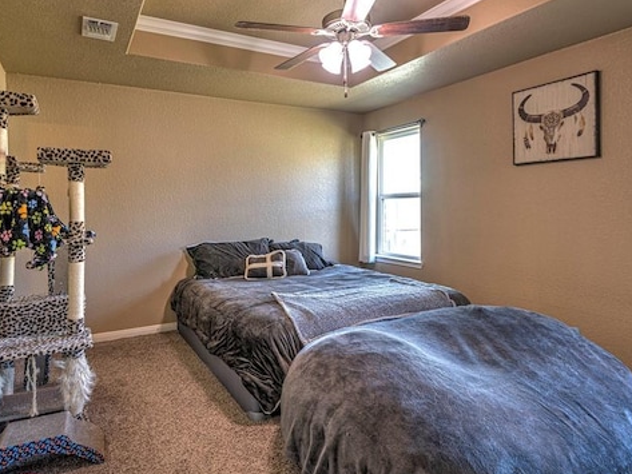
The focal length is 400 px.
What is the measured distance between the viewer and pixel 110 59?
3039 mm

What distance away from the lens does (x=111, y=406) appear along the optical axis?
2.32 metres

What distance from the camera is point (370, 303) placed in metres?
2.74

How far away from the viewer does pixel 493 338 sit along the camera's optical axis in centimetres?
200

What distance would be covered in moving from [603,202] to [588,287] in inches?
24.7

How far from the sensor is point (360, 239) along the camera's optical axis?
506 cm

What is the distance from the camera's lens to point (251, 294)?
297 centimetres

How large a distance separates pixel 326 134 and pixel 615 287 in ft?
10.4

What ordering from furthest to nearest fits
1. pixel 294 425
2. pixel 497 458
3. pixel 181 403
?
pixel 181 403 > pixel 294 425 > pixel 497 458

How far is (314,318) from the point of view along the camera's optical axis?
2457 millimetres

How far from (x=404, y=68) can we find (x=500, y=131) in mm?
1009

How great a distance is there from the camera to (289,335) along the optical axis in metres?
2.32

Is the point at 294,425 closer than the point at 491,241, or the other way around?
the point at 294,425

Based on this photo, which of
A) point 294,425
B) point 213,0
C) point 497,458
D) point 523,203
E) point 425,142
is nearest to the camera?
point 497,458

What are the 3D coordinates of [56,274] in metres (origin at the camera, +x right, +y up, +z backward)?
(-2.37, -0.34, -3.47)

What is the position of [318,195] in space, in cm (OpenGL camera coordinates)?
(1, 50, -486)

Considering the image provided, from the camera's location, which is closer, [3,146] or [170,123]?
[3,146]

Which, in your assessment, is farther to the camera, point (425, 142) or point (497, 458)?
point (425, 142)

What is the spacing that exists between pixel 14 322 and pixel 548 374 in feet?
8.53

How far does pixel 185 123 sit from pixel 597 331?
155 inches

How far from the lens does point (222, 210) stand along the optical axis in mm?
4227

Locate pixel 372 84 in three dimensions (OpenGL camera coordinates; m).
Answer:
(0.52, 1.46, -3.93)

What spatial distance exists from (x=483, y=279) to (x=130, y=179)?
3.46 m
